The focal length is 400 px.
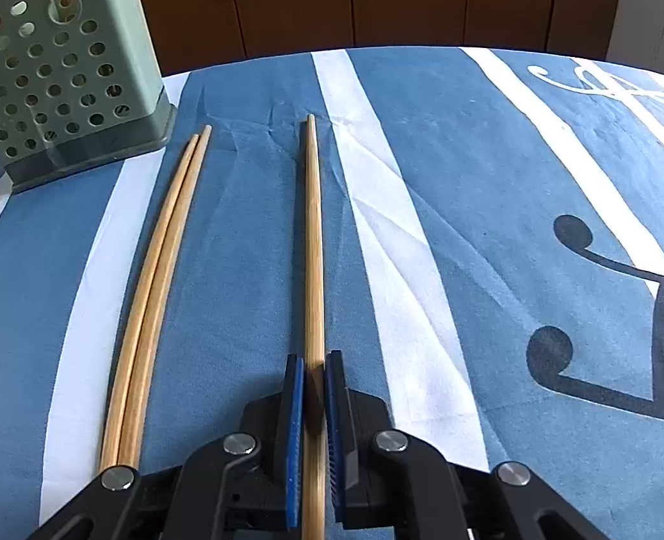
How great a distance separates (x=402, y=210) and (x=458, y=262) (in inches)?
1.47

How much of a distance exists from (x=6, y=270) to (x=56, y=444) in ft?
0.392

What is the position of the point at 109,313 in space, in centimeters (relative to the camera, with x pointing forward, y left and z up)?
(15.1, 9.6, -1.9)

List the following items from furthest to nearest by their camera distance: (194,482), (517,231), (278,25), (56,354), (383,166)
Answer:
(278,25), (383,166), (517,231), (56,354), (194,482)

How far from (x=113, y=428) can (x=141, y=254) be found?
0.084m

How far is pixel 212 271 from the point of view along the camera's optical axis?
0.533 feet

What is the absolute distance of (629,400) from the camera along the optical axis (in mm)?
115

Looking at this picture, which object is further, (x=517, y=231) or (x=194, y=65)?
(x=194, y=65)

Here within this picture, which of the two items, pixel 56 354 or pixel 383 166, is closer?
pixel 56 354

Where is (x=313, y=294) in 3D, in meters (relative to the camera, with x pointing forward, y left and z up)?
(0.148, 0.007, -0.009)

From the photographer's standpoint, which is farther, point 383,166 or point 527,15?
point 527,15

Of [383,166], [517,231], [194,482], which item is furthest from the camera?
[383,166]

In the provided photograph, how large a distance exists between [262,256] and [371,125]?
111 millimetres

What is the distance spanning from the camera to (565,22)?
3.791 feet

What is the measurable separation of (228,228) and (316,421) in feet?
0.324

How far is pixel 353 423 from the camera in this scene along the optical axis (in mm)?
85

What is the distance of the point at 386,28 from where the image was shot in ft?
3.935

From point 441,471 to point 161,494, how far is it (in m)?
0.056

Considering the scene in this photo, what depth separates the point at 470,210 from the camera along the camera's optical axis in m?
0.177

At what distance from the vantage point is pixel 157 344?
0.141 metres

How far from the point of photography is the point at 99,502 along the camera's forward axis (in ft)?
0.176

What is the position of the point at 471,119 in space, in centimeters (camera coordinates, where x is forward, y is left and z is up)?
(22.6, -8.9, 9.4)

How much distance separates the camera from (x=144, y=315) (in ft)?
0.481
